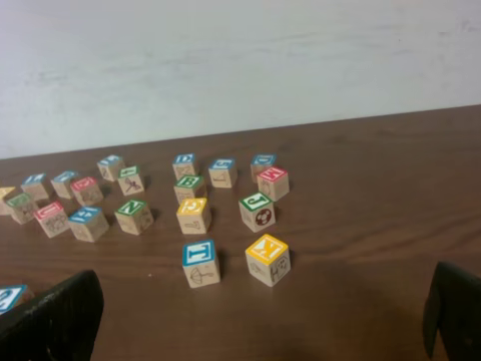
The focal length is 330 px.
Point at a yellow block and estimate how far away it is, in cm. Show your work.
Location: (268, 247)
Endpoints: (256, 258), (277, 239)
Size in the image = √((277 − 256)² + (258 − 239)²) = 28 px
Actual size ≈ 2.7 cm
Distance from the camera = focal length × actual size / size in the image = 330 × 2.7 / 28 = 31.8 cm
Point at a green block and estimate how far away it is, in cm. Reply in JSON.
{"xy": [257, 201], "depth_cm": 36.9}
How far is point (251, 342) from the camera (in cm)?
25.8
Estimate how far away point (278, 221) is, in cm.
38.2
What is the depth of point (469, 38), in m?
0.53
